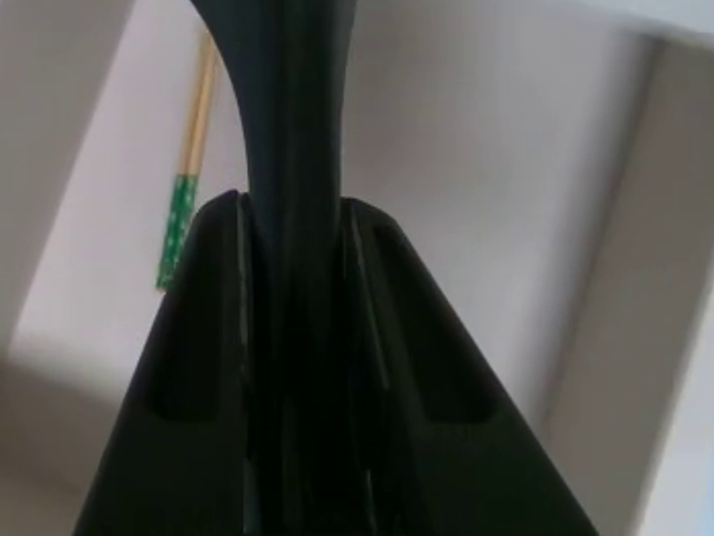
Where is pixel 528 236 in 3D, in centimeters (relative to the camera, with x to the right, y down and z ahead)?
(9.5, -1.9, 40.3)

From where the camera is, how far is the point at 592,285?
39.3 centimetres

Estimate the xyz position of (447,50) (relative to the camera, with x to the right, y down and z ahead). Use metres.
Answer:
(0.052, -0.130, 0.406)

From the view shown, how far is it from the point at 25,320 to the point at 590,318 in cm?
33.1

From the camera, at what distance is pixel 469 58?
40.7 cm

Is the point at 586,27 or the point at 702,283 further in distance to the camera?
the point at 586,27

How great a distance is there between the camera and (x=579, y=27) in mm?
406

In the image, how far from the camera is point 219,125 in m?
0.40

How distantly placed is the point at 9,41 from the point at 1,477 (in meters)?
0.25

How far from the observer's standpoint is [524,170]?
1.328 ft

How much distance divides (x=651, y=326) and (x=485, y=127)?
154 millimetres

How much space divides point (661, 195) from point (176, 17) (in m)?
0.29

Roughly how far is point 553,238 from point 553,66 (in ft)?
0.33

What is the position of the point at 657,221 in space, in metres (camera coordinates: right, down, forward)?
(0.136, -0.022, 0.334)

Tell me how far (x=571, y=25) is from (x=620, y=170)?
89 millimetres

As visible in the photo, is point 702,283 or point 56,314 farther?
point 56,314

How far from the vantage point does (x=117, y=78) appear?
402 mm

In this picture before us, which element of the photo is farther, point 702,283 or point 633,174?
point 633,174

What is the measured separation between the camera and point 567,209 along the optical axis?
1.327 ft

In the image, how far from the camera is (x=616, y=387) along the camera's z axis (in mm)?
317

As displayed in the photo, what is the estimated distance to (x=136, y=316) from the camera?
0.40m
